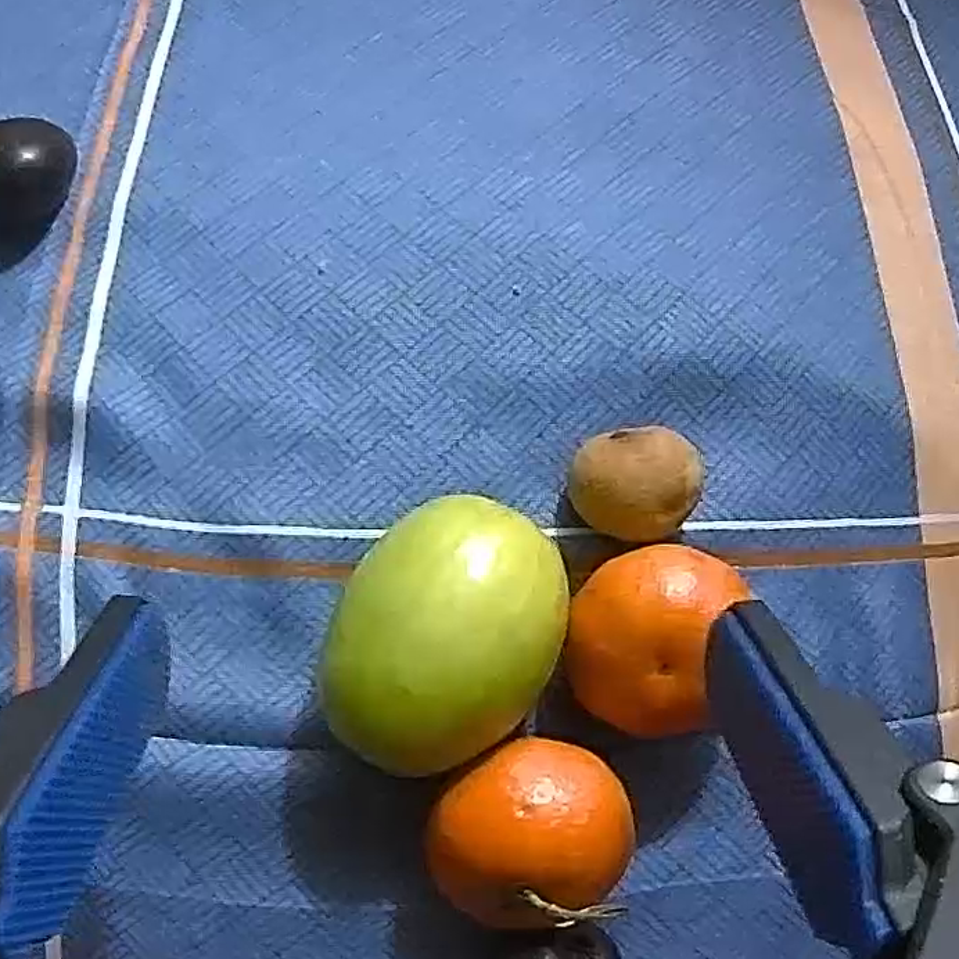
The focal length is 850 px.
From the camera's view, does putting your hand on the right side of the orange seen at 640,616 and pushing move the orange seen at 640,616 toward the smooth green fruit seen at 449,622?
Yes
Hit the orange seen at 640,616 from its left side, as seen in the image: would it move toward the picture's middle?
No
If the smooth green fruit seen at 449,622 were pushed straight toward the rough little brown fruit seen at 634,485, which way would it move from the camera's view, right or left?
Right
